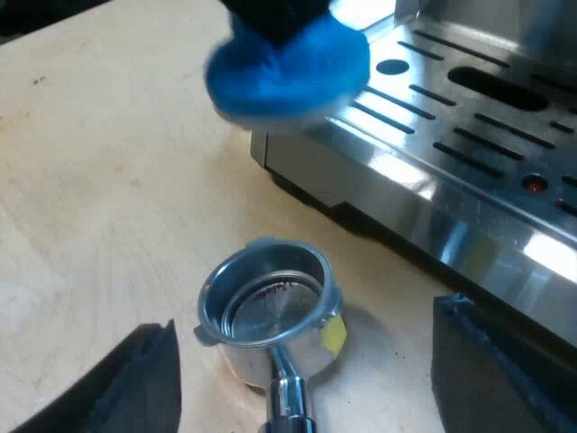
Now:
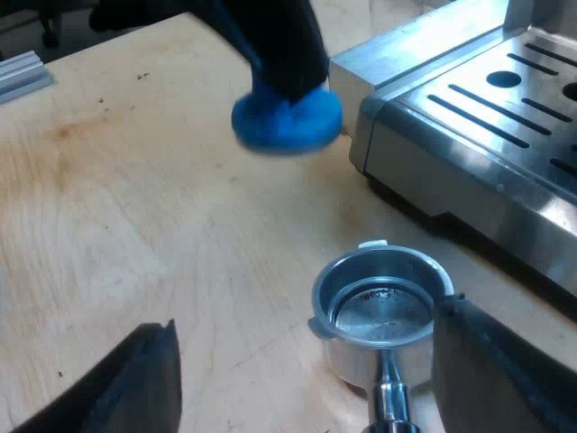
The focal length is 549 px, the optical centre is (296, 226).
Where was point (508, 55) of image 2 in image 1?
[398, 43]
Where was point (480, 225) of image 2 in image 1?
[375, 213]
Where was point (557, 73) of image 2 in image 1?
[443, 58]
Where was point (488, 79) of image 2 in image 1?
[377, 68]
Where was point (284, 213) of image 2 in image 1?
[188, 214]
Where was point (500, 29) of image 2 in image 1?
[392, 16]
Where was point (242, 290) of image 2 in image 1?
[145, 296]
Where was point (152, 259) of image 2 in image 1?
[49, 272]
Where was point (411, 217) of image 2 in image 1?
[315, 209]
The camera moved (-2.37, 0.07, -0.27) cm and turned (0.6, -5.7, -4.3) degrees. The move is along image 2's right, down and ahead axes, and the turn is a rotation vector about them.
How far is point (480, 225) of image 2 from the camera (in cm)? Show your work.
In image 1: (375, 213)
Lens distortion: small
Without the rotation = (375, 213) rotated by (-0.6, 5.7, 4.3) degrees = (432, 227)
Parallax in x = 432 − 480 = -48 px
Pixels from centre = 432 − 296 = 136 px
Depth = (focal length × move right − pixels from centre × move ahead) ÷ parallax = (549 × (-2.37) − 136 × (-0.27)) ÷ (-48) = (-1301.13 − (-36.72)) ÷ (-48) = -1264.41 ÷ (-48) = 26.3 cm
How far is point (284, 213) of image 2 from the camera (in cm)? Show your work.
In image 1: (188, 214)
Lens distortion: small
Without the rotation = (188, 214) rotated by (-0.6, 5.7, 4.3) degrees = (245, 214)
Parallax in x = 245 − 284 = -39 px
Pixels from centre = 245 − 296 = -51 px
Depth = (focal length × move right − pixels from centre × move ahead) ÷ parallax = (549 × (-2.37) − (-51) × (-0.27)) ÷ (-39) = (-1301.13 − 13.77) ÷ (-39) = -1314.9 ÷ (-39) = 33.7 cm
